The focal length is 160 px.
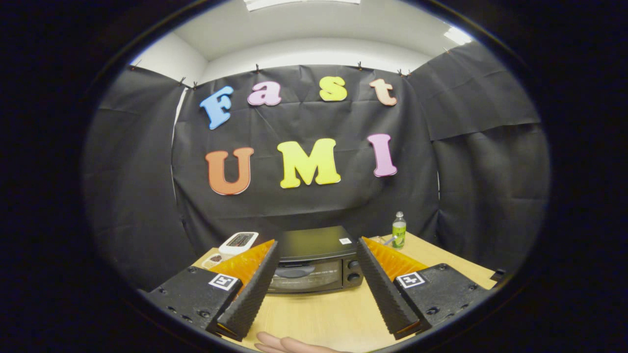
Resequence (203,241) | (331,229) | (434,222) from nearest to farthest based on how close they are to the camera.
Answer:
(331,229)
(203,241)
(434,222)

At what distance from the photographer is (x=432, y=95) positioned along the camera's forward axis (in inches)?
34.50

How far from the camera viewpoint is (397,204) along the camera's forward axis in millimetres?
942

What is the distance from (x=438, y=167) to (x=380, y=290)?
4.139 feet

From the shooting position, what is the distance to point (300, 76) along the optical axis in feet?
3.288

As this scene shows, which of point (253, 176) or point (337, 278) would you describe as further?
point (253, 176)

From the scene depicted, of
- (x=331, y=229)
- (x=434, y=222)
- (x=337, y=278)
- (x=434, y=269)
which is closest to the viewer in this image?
(x=434, y=269)

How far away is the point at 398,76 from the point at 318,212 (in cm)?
161.2

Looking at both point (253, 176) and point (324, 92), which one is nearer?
point (253, 176)

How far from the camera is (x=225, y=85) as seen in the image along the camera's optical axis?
92.1 cm

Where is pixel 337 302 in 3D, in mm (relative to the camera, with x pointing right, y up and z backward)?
(55, -388, -327)

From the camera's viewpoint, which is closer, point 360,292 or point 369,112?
point 360,292

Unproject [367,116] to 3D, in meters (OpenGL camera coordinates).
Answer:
(0.354, 0.543, -1.016)

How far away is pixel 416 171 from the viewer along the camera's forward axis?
978 mm

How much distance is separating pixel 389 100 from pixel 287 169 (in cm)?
102.5

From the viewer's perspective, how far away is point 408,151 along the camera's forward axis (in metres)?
0.998

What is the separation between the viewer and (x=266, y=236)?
2.684 ft

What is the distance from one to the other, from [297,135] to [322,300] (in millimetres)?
967

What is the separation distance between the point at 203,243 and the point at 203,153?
2.160ft

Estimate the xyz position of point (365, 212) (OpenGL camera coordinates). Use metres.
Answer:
(0.286, -0.203, -0.917)

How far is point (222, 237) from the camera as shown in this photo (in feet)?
2.567

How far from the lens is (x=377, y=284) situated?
7.8 cm

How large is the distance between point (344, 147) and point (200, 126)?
1033 millimetres
